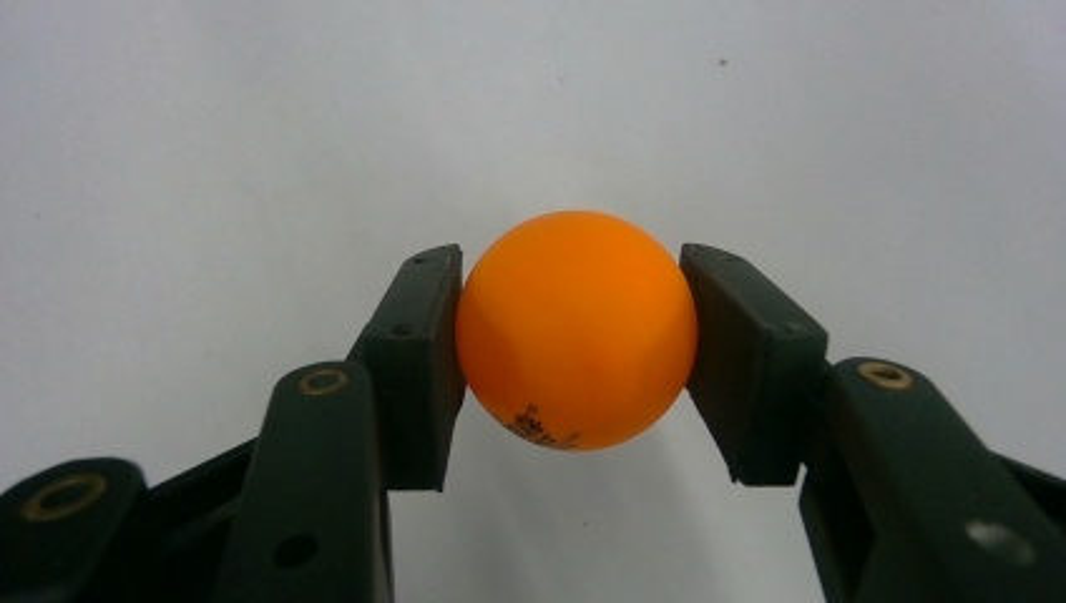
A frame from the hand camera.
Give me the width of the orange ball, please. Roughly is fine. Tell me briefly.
4 cm wide.
